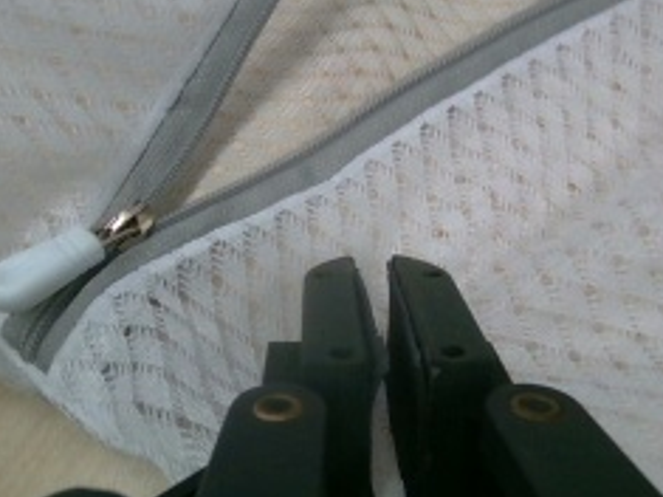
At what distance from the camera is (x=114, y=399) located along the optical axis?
0.309ft

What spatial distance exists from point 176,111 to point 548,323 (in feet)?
0.296

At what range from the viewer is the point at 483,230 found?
12.6 centimetres

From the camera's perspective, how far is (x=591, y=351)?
0.119 metres

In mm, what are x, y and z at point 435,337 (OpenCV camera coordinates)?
(13, 11, 77)

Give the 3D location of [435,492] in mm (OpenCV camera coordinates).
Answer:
(13, 30, 74)

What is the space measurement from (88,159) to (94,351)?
0.169ft

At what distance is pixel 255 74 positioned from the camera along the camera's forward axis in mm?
148

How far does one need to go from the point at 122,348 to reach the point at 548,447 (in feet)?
0.213

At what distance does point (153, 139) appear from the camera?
0.438 ft

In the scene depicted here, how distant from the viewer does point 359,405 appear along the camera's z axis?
0.241 feet

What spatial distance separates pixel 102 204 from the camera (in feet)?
0.422

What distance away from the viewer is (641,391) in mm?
120

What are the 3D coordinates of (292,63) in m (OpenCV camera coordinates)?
(-0.010, -0.044, 0.147)

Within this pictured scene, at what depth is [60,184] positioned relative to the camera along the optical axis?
0.128 metres
